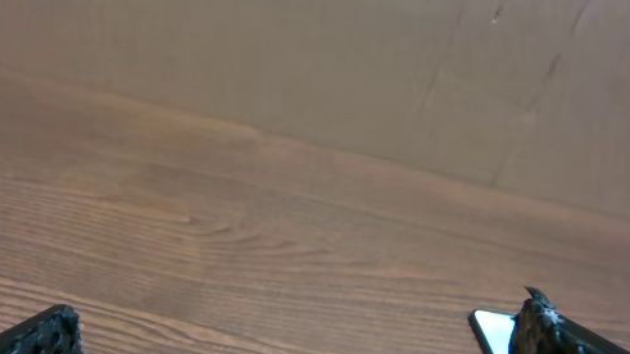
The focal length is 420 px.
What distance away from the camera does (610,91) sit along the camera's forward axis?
592 millimetres

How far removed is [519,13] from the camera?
1.808ft

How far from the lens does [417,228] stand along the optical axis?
1.605 ft

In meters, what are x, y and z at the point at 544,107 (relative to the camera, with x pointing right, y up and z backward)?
(0.319, 0.097, -0.604)

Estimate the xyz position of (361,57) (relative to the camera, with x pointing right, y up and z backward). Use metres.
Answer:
(0.062, 0.164, -0.577)

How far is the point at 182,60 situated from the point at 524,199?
541 millimetres

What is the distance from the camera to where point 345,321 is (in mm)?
335

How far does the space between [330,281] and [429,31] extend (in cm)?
36.9

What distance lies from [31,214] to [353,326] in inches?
11.34

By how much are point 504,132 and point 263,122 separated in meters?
0.350

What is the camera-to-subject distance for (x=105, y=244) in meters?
0.336

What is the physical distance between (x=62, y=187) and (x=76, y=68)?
0.289 meters

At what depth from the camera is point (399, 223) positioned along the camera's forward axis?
19.17 inches

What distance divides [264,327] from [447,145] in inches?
16.84

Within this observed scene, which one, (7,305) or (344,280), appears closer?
(7,305)

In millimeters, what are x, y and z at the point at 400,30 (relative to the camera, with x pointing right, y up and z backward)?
(112, 194, -562)

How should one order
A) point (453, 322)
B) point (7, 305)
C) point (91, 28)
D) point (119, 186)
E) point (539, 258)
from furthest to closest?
point (91, 28)
point (539, 258)
point (119, 186)
point (453, 322)
point (7, 305)

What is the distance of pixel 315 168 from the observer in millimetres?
556

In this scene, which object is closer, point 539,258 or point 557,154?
point 539,258

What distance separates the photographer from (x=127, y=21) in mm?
560

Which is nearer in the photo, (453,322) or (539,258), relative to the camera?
(453,322)

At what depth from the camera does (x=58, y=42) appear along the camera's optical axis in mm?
573

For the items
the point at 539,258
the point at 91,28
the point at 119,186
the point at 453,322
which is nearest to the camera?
the point at 453,322
